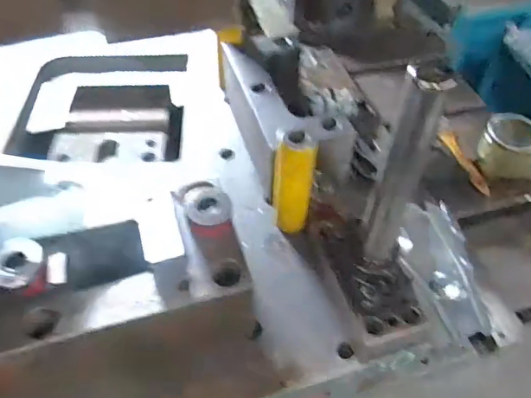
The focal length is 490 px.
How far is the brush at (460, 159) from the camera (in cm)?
78.7
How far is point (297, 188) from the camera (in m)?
0.538
